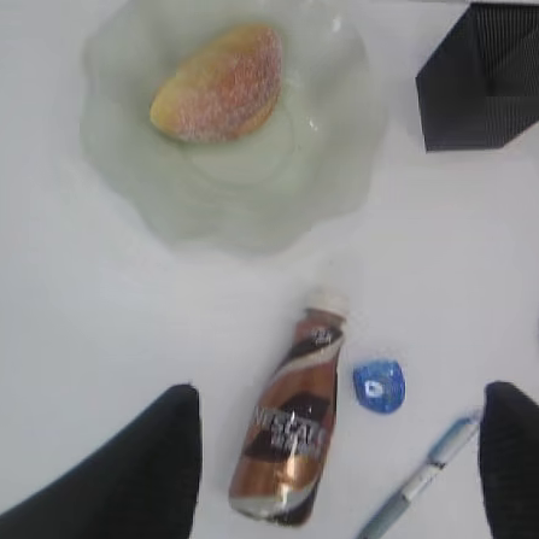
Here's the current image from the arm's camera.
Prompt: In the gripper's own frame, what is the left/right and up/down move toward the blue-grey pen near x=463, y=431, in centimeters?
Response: Move the gripper 9.9 centimeters right and 21.1 centimeters down.

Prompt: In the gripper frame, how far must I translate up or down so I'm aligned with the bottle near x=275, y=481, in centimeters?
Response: The up/down move of the end effector in its own frame that lines it up with the bottle near x=275, y=481 is 19.0 centimeters down.

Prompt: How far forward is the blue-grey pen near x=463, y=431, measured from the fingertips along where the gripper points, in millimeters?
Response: Around 287 millimeters to go.

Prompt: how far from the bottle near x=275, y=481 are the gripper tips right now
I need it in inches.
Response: My estimate: 11.1 inches.

